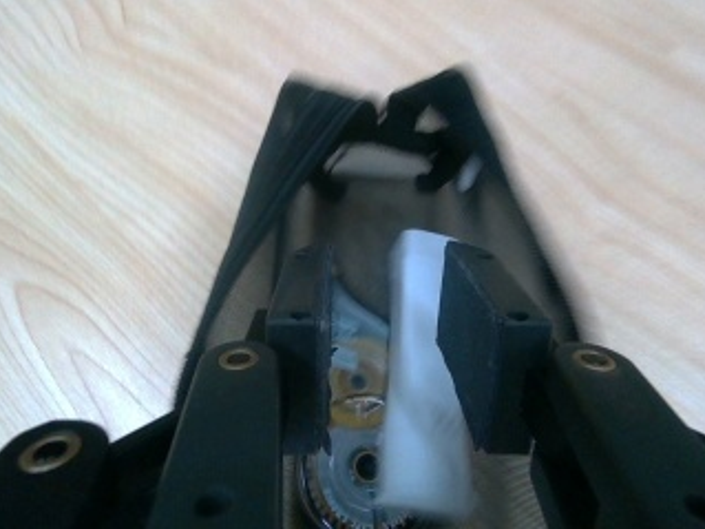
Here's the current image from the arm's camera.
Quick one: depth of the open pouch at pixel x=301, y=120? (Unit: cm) 13.9 cm
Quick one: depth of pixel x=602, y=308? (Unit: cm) 18.6 cm
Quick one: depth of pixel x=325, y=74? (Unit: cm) 22.8 cm
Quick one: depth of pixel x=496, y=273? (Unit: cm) 8.9 cm
